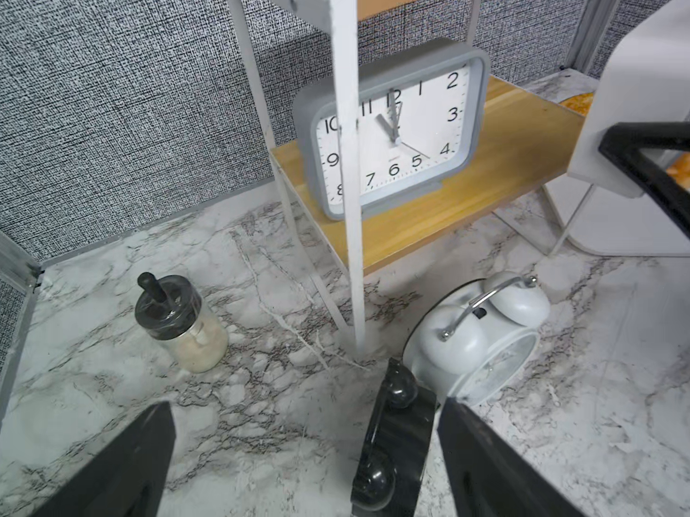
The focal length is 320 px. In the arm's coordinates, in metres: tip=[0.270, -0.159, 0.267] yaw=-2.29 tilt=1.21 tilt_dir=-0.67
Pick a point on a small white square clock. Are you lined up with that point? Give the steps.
Small white square clock: at (424, 86)
Going straight down, the gripper lands at: (342, 505)
Gap right in the picture ≈ 0.091 m
Gap up in the picture ≈ 0.204 m
Picture right, in the arm's axes = (cos(yaw), sin(yaw)) = (cos(-2.29), sin(-2.29)) = (-0.659, -0.752)
Picture up, in the arm's axes = (-sin(yaw), cos(yaw)) = (0.752, -0.659)
Move = gap right · picture right + gap up · picture up = 0.091 · (-0.659, -0.752) + 0.204 · (0.752, -0.659) = (0.093, -0.203) m
New position = tip + move = (0.270, -0.159) + (0.093, -0.203) = (0.363, -0.362) m
Distance to move = √(0.093² + (-0.203)²) = 0.223 m
Lined up (within 0.02 m)? 0.223 ≥ 0.02, so no
